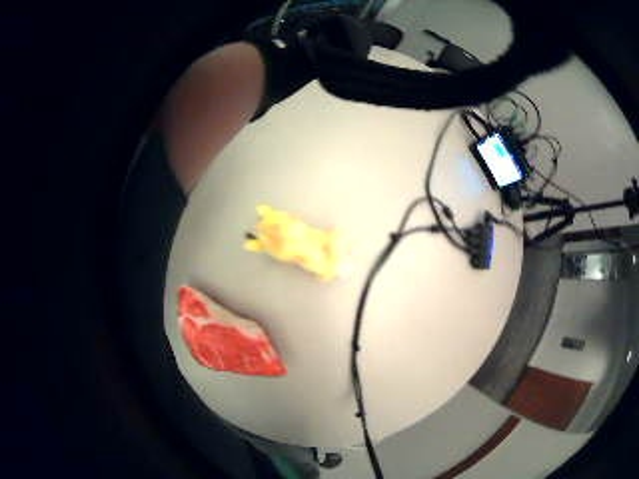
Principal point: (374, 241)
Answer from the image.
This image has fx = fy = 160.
Query: What's the range from the camera to pixel [320, 364] in inches?
Result: 7.1
Query: What's the range from the camera to pixel [352, 282] in inches?
Result: 8.0
Query: What's the range from the camera to pixel [328, 270] in inches?
Result: 6.4
